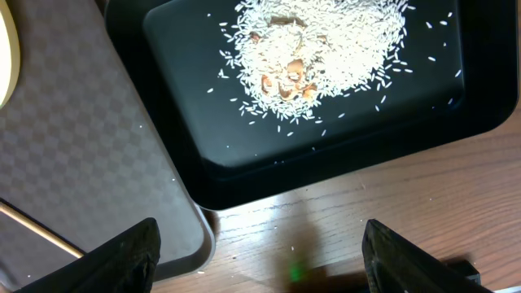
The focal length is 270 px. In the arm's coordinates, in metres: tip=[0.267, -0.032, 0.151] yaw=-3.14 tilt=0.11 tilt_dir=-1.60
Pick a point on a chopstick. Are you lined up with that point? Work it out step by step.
Chopstick: pixel (24, 219)
Going straight down, the gripper lands at: (258, 128)
Offset right in the image ≈ -0.260 m
Offset up in the image ≈ -0.109 m
Image right, in the arm's axes = (cos(yaw), sin(yaw)) = (cos(-3.14), sin(-3.14)) = (-1.000, -0.002)
Image up, in the arm's axes = (-sin(yaw), cos(yaw)) = (0.002, -1.000)
Move = offset right × image right + offset up × image up = -0.260 × (-1.000, -0.002) + (-0.109) × (0.002, -1.000) = (0.260, 0.110) m
New position = tip + move = (0.267, -0.032) + (0.260, 0.110) = (0.527, 0.078) m
Length of the move = √(0.260² + 0.110²) = 0.282 m
Lined up (within 0.02 m)? 0.282 ≥ 0.02, so no
